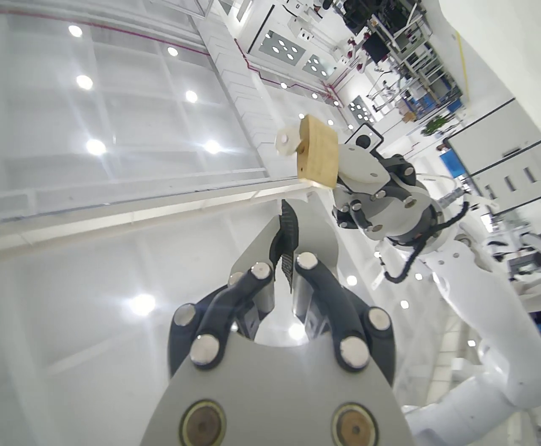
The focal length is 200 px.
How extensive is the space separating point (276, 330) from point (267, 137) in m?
3.273

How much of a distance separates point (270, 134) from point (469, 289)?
13.365ft

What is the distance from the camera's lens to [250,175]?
3.371m

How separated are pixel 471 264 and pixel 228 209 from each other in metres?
2.696

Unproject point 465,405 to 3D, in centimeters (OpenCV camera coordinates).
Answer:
(35.1, 36.0, 31.6)

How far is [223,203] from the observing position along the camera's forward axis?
274.0 cm

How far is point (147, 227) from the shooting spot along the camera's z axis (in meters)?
2.180

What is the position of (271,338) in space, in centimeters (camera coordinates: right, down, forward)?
(-1.8, 162.1, 250.0)

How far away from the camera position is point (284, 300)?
2.712 meters

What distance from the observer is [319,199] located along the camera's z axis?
4302 mm

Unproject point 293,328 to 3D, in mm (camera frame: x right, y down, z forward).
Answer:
(291, 1662, 2809)

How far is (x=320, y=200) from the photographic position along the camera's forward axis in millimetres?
4296

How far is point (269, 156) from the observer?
147.22 inches

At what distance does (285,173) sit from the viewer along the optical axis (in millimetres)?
3754

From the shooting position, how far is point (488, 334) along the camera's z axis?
280 mm
